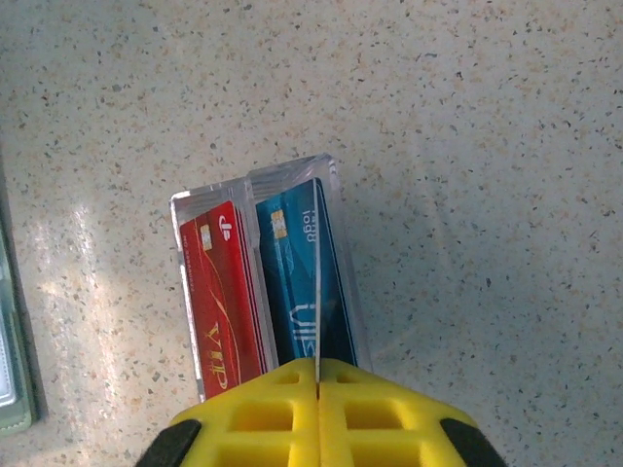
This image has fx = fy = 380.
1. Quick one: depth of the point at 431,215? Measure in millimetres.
From the lens, the point at 431,215 is about 196 mm away.
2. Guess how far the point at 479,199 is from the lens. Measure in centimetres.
From where the picture was taken, the point at 479,199 is about 19.6 cm away.
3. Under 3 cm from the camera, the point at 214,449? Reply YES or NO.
NO
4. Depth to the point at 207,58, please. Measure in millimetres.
The point at 207,58 lies at roughly 205 mm from the camera.
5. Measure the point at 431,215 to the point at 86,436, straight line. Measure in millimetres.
Taking depth into account, the point at 431,215 and the point at 86,436 are 207 mm apart.
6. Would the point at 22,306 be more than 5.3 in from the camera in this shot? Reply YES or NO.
YES
